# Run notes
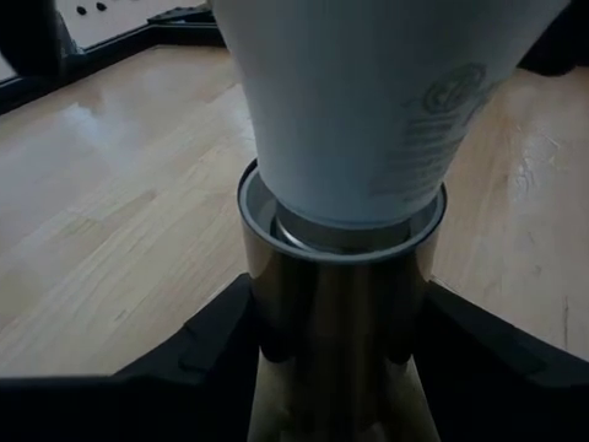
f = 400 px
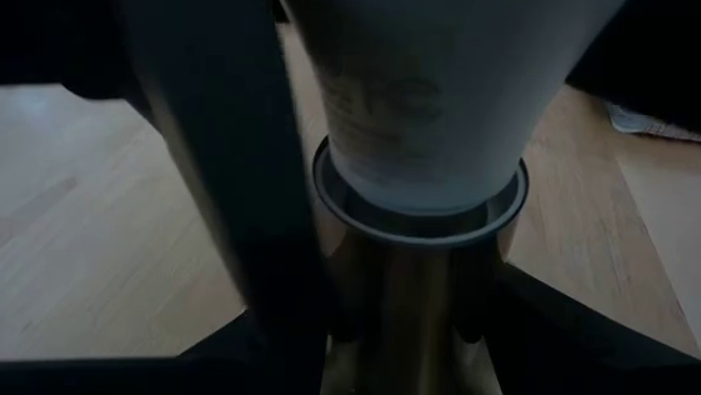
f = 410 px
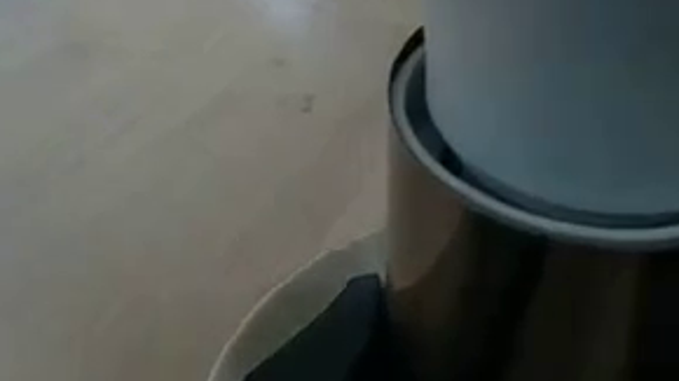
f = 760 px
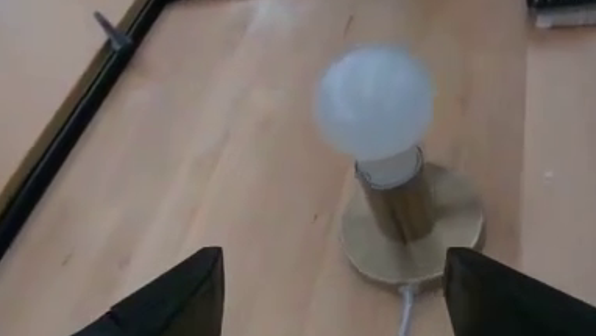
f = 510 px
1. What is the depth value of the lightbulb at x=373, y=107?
About 24.3 centimeters.
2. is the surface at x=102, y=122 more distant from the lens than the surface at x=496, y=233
Yes.
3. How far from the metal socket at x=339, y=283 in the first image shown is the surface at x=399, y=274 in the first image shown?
1.1 centimeters or so.
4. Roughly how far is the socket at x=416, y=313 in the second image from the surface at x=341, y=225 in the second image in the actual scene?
2.3 centimeters
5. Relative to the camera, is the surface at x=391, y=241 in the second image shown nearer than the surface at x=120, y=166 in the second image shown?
Yes.
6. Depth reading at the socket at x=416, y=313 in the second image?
7.7 centimeters.
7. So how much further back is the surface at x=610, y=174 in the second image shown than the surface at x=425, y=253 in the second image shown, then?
Just about 10.2 centimeters.
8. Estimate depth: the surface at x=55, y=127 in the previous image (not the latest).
It's 19.7 centimeters away.
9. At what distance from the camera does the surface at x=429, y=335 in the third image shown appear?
I'd estimate 8.1 centimeters.
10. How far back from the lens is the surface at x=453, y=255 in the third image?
It's 7.1 centimeters away.
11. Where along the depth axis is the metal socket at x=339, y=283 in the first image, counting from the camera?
Estimated at 7.0 centimeters.
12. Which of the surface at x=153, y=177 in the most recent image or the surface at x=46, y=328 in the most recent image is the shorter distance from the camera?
It looks like the surface at x=46, y=328 in the most recent image is nearer.
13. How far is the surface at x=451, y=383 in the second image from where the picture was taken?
9.6 centimeters.
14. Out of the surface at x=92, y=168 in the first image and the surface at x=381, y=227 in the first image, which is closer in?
The surface at x=381, y=227 in the first image is closest.
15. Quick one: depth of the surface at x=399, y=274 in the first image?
7.2 centimeters or so.
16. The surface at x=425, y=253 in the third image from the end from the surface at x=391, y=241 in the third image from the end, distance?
About 0.6 centimeters, straight-line.
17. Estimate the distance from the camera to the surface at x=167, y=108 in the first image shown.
30.9 centimeters.
